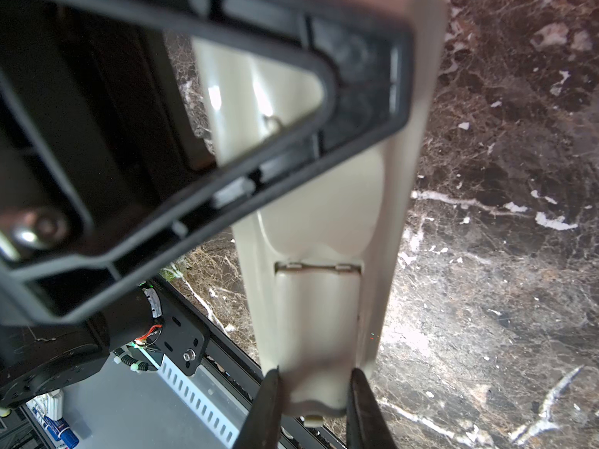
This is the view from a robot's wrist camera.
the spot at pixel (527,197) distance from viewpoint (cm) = 16.0
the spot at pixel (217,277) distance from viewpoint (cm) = 29.1
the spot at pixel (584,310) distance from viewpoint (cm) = 15.2
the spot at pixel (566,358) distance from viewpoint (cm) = 15.8
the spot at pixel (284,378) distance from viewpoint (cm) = 8.3
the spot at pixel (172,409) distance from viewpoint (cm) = 35.4
